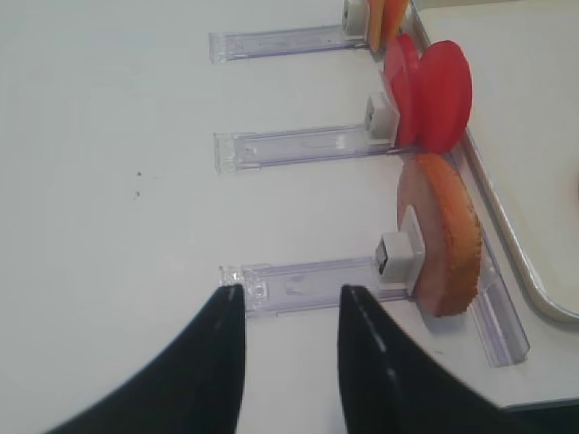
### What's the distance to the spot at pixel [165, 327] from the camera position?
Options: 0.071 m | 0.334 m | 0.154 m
0.334 m

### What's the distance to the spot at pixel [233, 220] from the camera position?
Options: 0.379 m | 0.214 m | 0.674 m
0.379 m

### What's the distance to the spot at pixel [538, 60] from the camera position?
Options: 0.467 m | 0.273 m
0.467 m

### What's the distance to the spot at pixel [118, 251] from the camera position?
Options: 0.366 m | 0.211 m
0.366 m

